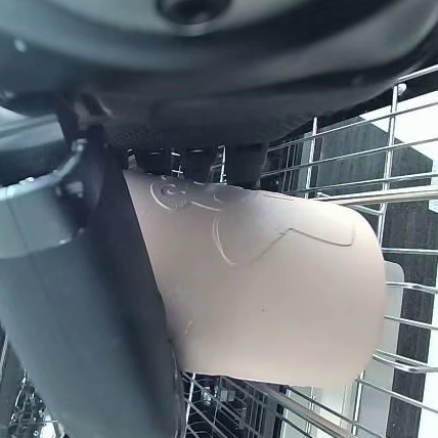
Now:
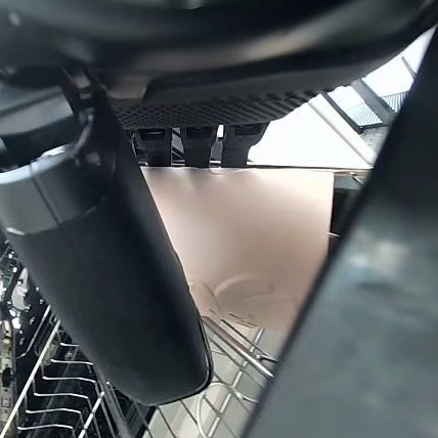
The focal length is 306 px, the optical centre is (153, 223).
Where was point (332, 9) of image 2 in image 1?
on the gripper
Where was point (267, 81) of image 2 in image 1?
on the gripper
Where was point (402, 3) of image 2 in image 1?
on the gripper
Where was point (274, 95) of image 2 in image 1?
on the gripper
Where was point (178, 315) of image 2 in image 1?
on the gripper
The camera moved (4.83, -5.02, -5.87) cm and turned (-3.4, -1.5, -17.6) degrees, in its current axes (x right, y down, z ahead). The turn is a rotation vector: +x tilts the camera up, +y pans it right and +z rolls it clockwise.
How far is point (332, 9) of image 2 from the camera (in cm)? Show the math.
In image 1: it moves with the camera, so can't triangulate
Estimated depth: about 4.2 cm
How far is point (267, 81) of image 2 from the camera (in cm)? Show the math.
In image 1: it moves with the camera, so can't triangulate
Estimated depth: about 5.7 cm
